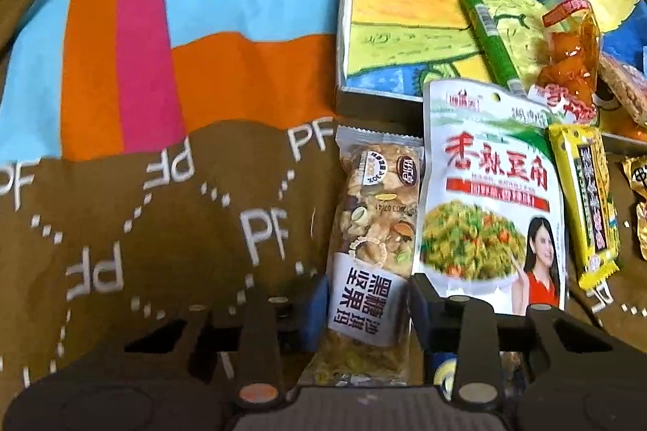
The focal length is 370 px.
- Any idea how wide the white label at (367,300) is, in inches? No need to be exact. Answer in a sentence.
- The span of the white label at (367,300) from edge to edge is 1 inch.
